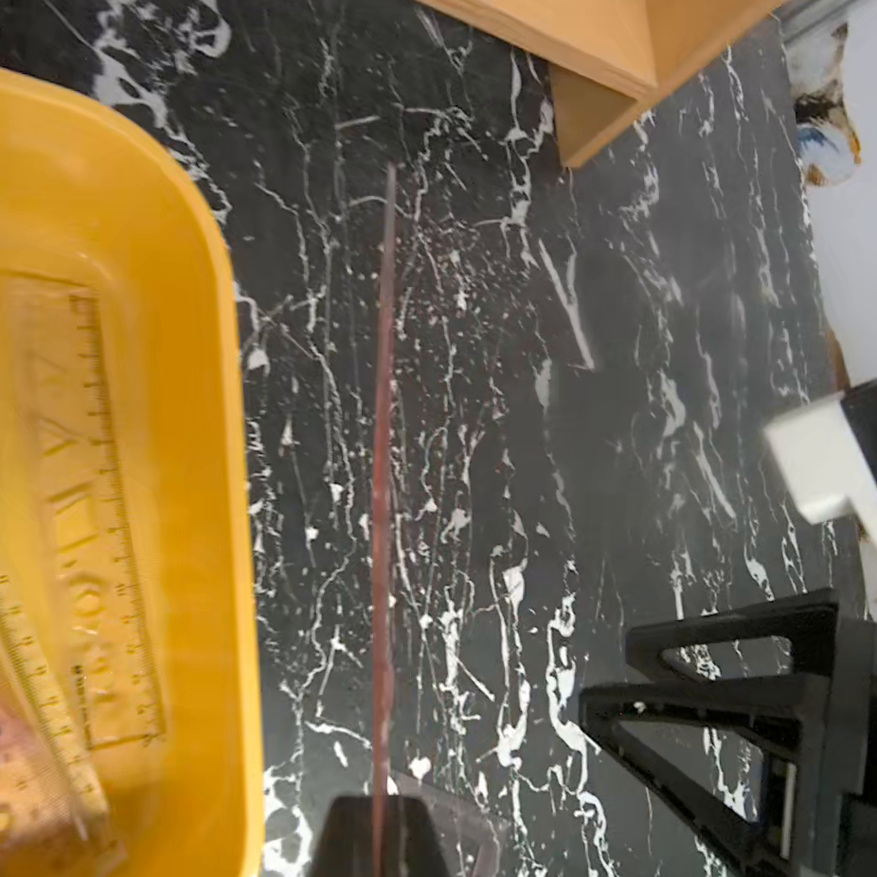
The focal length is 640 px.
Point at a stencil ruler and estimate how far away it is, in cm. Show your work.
Position in the image: (102, 623)
Opposite edges: (47, 280), (122, 744)
Size in pixels = √((122 − 47)² + (744 − 280)²) = 470 px
Physical size ≈ 15.6 cm
Depth = focal length × physical size ÷ size in pixels = 640 × 15.6 ÷ 470 = 21.2 cm
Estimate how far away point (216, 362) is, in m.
0.20
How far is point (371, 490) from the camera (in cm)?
29.5
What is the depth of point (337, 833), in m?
0.08
